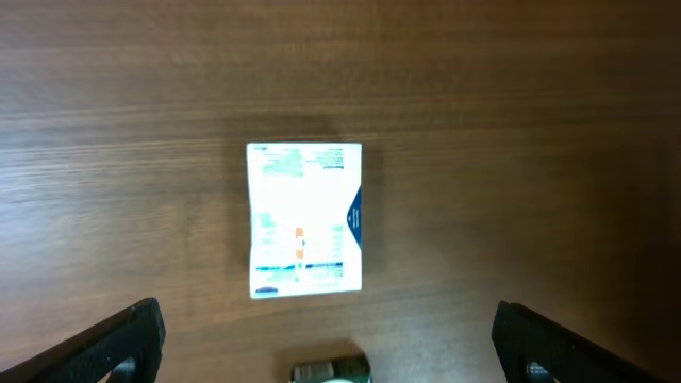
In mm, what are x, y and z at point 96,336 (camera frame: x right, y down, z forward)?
(-49, 29, 69)

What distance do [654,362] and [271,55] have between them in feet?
1.597

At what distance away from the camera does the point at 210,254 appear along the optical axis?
10.70 inches

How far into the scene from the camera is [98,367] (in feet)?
0.224

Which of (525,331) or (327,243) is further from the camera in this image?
(327,243)

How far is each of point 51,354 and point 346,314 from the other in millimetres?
252

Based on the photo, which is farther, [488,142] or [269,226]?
[488,142]

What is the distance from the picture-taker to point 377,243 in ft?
0.972

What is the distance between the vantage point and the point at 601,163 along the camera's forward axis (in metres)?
0.334

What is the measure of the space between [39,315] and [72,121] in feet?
0.475

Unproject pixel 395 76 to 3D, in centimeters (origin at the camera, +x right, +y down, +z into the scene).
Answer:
(4.9, -9.7, 29.2)

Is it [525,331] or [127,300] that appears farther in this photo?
[127,300]

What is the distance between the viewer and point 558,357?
0.230ft

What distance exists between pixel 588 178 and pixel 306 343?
307 millimetres

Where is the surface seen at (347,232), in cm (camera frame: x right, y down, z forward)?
(0.7, 3.0, 25.2)

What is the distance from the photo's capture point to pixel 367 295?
0.975 ft

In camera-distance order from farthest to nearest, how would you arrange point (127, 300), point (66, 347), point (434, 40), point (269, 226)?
1. point (434, 40)
2. point (127, 300)
3. point (269, 226)
4. point (66, 347)

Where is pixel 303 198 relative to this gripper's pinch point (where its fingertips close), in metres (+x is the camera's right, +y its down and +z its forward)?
(-0.023, -0.029, 0.149)

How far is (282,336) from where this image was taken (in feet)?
0.938

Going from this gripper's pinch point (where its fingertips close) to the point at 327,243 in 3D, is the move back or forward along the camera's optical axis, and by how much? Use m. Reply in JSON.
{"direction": "forward", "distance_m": 0.154}

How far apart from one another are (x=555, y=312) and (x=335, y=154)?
273 mm

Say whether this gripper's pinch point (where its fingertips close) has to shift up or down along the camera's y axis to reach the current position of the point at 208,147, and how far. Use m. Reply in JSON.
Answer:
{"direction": "up", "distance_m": 0.068}

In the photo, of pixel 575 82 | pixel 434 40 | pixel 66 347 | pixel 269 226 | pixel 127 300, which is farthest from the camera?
pixel 575 82

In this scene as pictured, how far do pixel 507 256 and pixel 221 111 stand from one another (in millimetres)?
282

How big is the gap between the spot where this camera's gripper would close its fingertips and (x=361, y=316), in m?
0.217

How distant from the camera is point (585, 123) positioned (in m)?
0.328

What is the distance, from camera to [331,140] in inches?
11.20
